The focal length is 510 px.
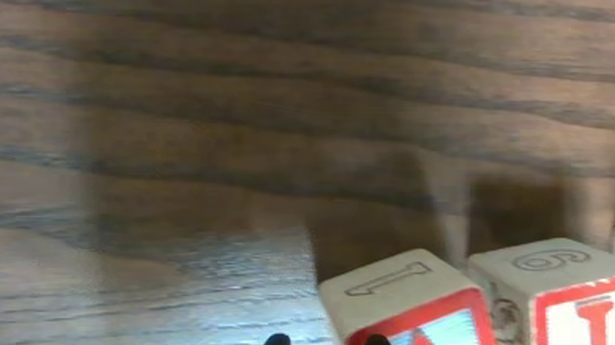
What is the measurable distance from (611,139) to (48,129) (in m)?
0.139

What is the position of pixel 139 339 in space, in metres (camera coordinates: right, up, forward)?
(-0.039, -0.039, 0.119)

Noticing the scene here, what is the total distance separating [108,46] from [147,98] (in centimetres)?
1.4

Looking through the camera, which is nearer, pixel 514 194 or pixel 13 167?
pixel 13 167

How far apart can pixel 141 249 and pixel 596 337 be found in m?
0.101

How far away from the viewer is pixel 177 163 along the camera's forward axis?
0.117 meters

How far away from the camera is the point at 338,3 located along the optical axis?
11.9 centimetres

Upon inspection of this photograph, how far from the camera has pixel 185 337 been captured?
0.121 meters

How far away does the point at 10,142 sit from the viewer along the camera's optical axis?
0.111 meters

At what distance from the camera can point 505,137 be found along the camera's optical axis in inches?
5.09

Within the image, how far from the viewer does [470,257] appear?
5.13 inches

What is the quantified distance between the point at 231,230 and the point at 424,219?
0.157 feet

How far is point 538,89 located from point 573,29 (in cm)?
1.8

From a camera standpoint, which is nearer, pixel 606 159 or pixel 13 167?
pixel 13 167

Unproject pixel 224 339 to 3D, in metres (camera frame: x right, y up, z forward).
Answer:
(-0.020, -0.040, 0.123)

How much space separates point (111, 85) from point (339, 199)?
0.189 ft

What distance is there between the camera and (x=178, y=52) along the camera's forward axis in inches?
4.50

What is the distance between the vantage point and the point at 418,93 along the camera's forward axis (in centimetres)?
12.4

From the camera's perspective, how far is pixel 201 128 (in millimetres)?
117

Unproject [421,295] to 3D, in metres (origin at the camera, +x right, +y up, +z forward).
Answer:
(0.023, -0.024, 0.100)
